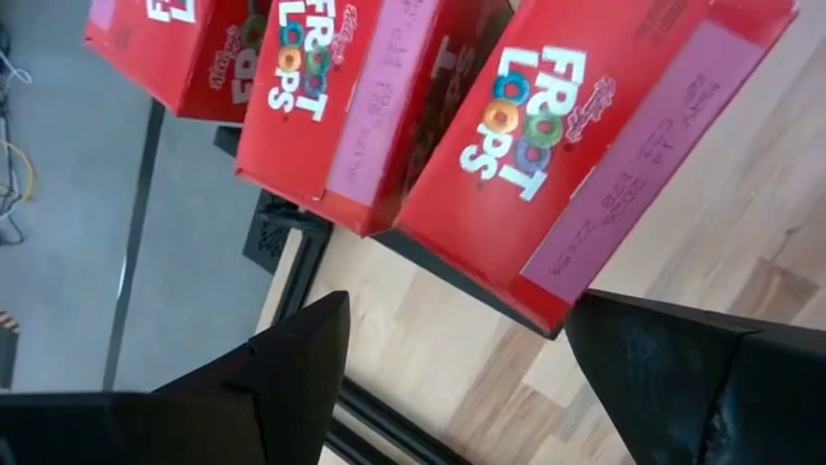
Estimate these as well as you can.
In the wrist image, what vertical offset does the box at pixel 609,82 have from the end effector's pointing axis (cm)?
up 5.6 cm
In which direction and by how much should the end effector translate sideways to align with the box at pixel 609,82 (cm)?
right 2.5 cm
